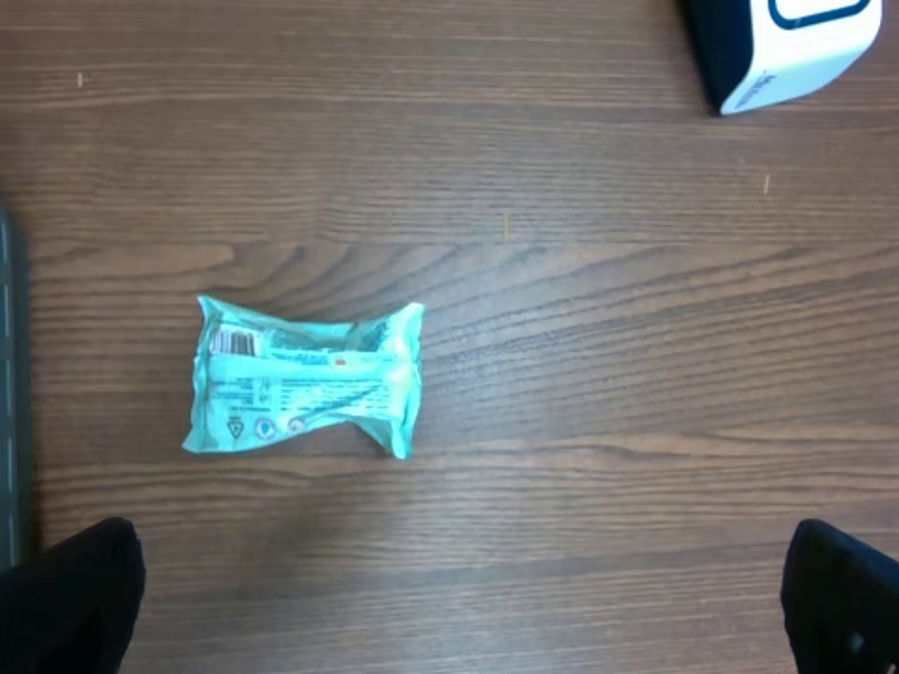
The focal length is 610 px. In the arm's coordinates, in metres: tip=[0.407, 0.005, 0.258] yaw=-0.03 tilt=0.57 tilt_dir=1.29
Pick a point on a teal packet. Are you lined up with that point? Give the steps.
Teal packet: at (291, 377)
Where the gripper would land: (381, 443)
Error right in the image ≈ -0.049 m
Error up in the image ≈ 0.035 m
Image right, in the arm's axes = (cos(yaw), sin(yaw)) = (cos(-0.03), sin(-0.03)) = (1.000, -0.030)
Image up, in the arm's axes = (-sin(yaw), cos(yaw)) = (0.030, 1.000)
Move = error right · image right + error up · image up = -0.049 · (1.000, -0.030) + 0.035 · (0.030, 1.000) = (-0.048, 0.036) m
Target = tip + move = (0.407, 0.005) + (-0.048, 0.036) = (0.359, 0.041) m
Distance to move = √((-0.048)² + 0.036²) = 0.060 m
Lined up (within 0.02 m)? 0.060 ≥ 0.02, so no
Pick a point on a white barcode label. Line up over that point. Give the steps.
White barcode label: at (233, 339)
Where the gripper would land: (381, 443)
Error right in the image ≈ -0.080 m
Error up in the image ≈ 0.055 m
Image right, in the arm's axes = (cos(yaw), sin(yaw)) = (cos(-0.03), sin(-0.03)) = (1.000, -0.030)
Image up, in the arm's axes = (-sin(yaw), cos(yaw)) = (0.030, 1.000)
Move = error right · image right + error up · image up = -0.080 · (1.000, -0.030) + 0.055 · (0.030, 1.000) = (-0.078, 0.057) m
Target = tip + move = (0.407, 0.005) + (-0.078, 0.057) = (0.329, 0.062) m
Distance to move = √((-0.078)² + 0.057²) = 0.097 m
Already lined up (within 0.02 m)? 0.097 ≥ 0.02, so no
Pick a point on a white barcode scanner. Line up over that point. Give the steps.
White barcode scanner: at (778, 45)
Where the gripper would land: (381, 443)
Error right in the image ≈ 0.219 m
Error up in the image ≈ 0.229 m
Image right, in the arm's axes = (cos(yaw), sin(yaw)) = (cos(-0.03), sin(-0.03)) = (1.000, -0.030)
Image up, in the arm's axes = (-sin(yaw), cos(yaw)) = (0.030, 1.000)
Move = error right · image right + error up · image up = 0.219 · (1.000, -0.030) + 0.229 · (0.030, 1.000) = (0.226, 0.222) m
Target = tip + move = (0.407, 0.005) + (0.226, 0.222) = (0.633, 0.227) m
Distance to move = √(0.226² + 0.222²) = 0.317 m
Already lined up (within 0.02 m)? 0.317 ≥ 0.02, so no
